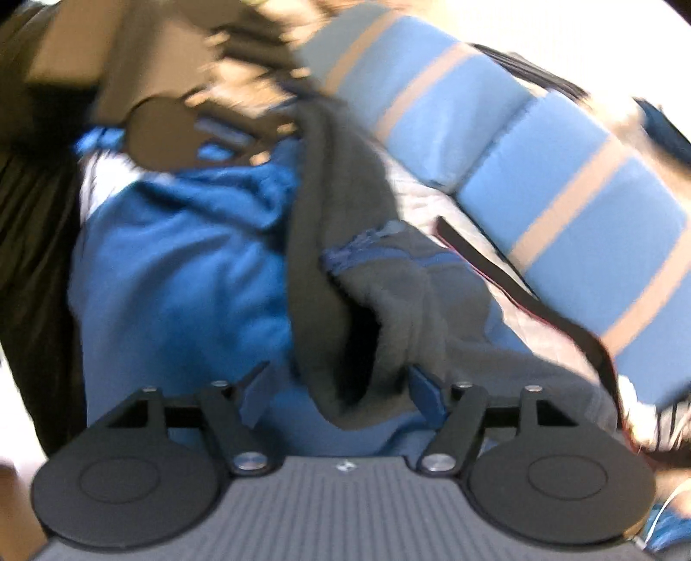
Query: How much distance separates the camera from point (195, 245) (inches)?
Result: 9.6
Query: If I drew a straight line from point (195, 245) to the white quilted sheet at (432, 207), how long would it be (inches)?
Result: 16.3
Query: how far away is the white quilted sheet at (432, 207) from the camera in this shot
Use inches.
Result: 21.0
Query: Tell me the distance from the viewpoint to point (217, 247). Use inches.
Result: 10.0
